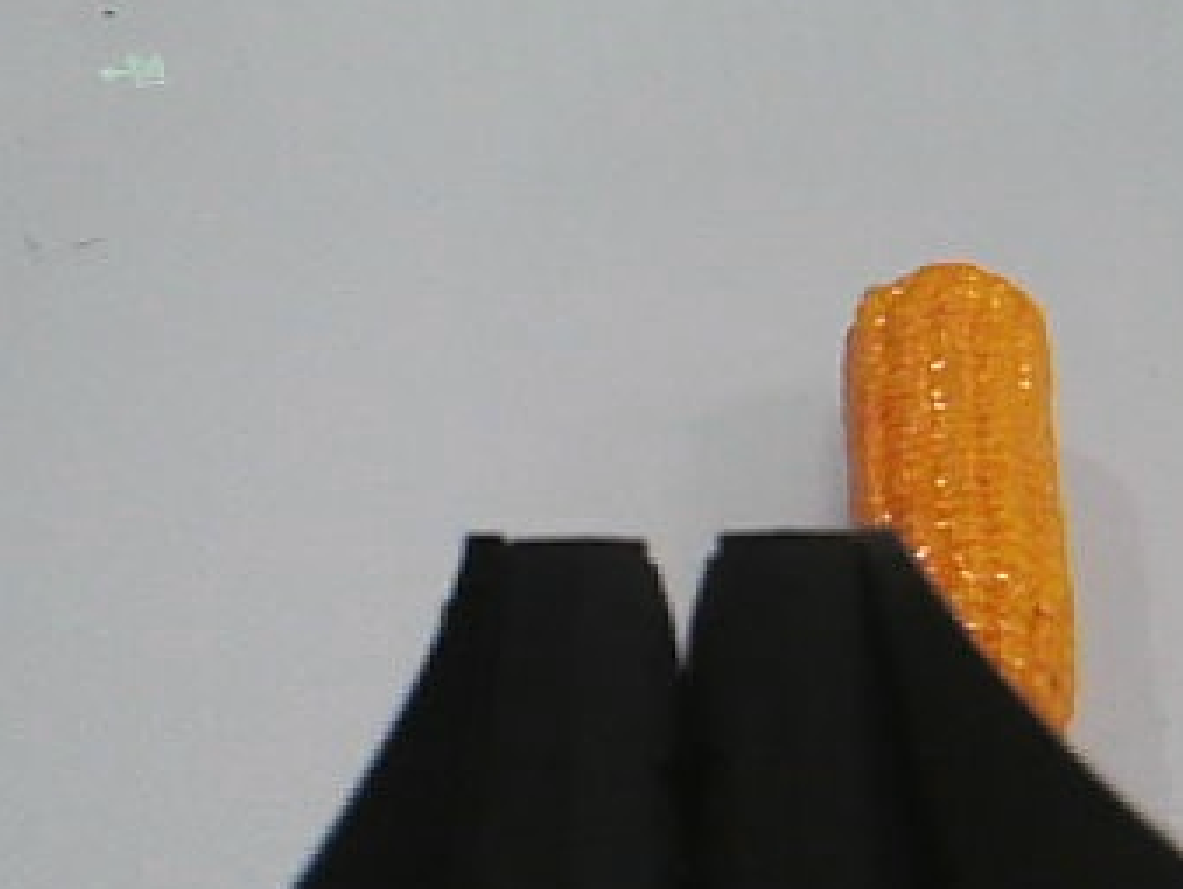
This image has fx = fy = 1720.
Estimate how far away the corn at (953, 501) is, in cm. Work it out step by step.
Physical size ≈ 4.0 cm
Endpoints: (852, 511), (1057, 491)
Size in pixels = √((1057 − 852)² + (511 − 491)²) = 206 px
Distance from the camera = focal length × physical size / size in pixels = 1720 × 4.0 / 206 = 33.4 cm
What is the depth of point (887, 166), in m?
0.526
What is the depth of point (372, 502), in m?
0.418
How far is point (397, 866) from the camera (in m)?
0.081
